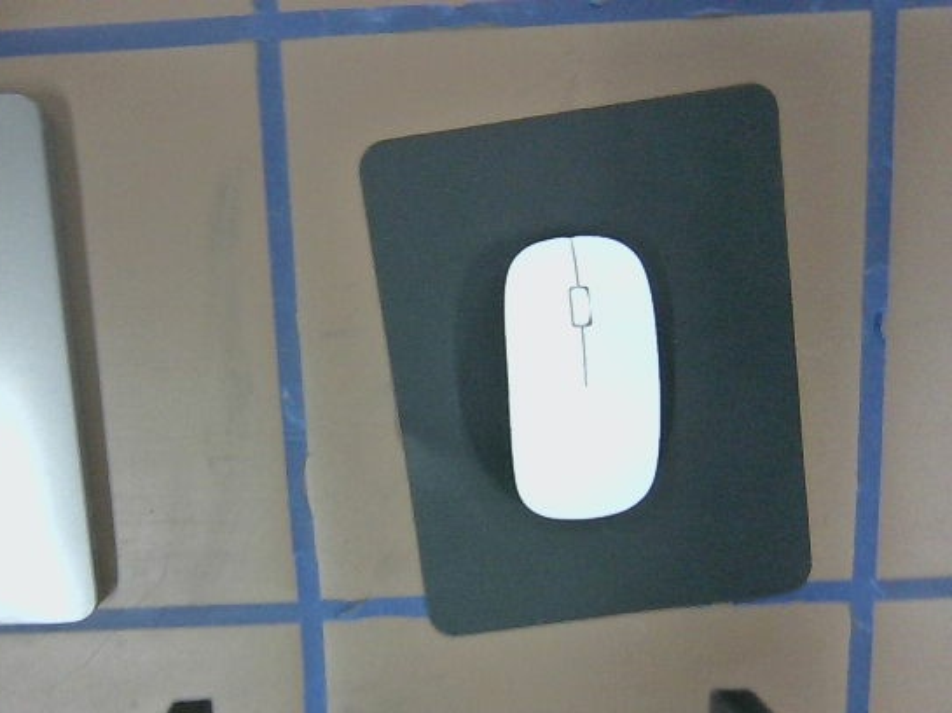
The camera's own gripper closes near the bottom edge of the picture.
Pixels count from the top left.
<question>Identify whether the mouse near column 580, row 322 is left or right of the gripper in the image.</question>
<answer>The answer is right.</answer>
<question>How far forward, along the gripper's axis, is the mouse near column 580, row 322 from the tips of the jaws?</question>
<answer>Estimated 154mm.</answer>
